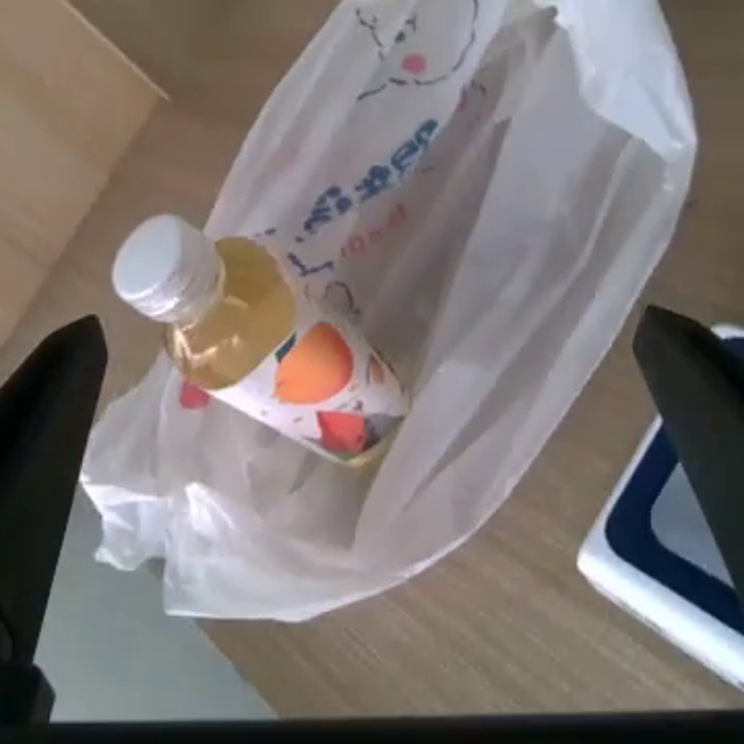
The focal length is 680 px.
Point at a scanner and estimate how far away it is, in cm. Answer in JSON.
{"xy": [728, 540], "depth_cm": 9.7}
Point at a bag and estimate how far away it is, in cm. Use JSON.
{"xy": [521, 246], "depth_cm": 35.9}
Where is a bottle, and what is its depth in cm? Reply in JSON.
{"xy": [263, 339], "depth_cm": 28.3}
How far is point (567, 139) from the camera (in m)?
0.35
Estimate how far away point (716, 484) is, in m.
0.10
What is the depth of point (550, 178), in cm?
36.1
